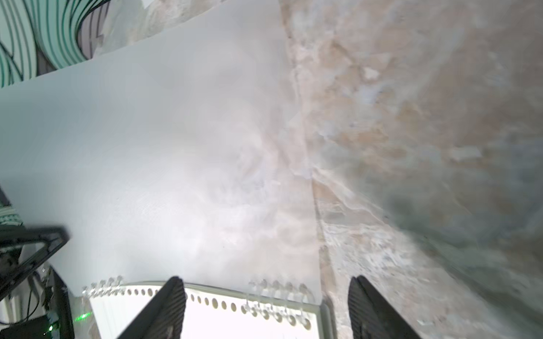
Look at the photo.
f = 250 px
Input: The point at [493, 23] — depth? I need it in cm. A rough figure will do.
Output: 10 centimeters
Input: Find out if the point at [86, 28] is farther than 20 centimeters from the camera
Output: yes
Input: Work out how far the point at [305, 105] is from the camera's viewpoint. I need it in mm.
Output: 150 millimeters
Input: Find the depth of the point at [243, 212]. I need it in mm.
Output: 174 millimeters
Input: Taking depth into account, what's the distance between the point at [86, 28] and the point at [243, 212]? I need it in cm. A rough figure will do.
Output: 45 centimeters
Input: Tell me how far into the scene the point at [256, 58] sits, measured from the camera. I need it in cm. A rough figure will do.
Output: 17 centimeters
